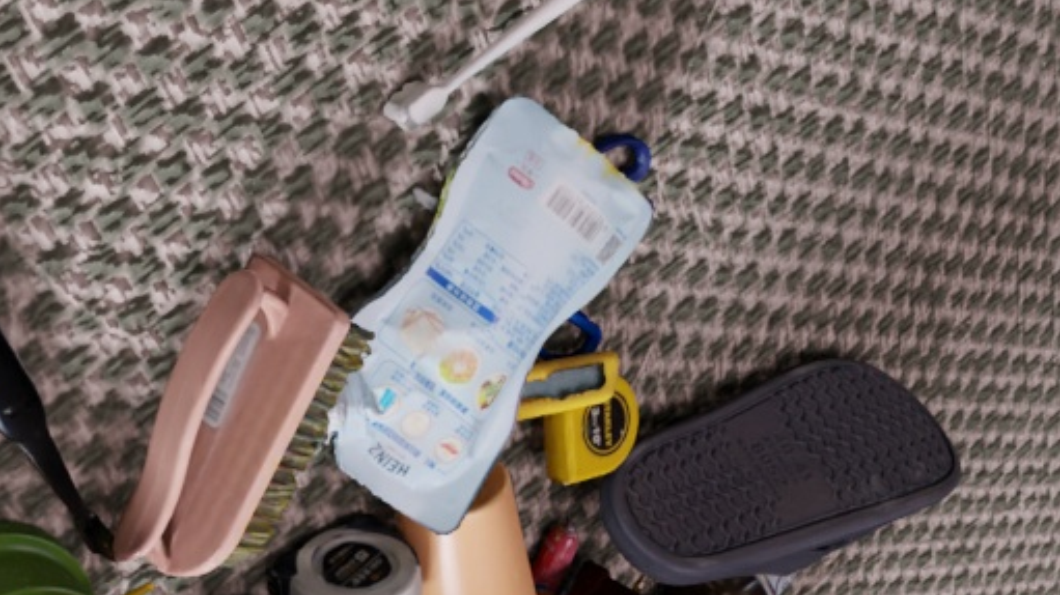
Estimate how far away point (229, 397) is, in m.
0.80
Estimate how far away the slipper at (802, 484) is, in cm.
111.6
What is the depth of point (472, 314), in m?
0.87
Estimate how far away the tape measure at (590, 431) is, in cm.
101.4
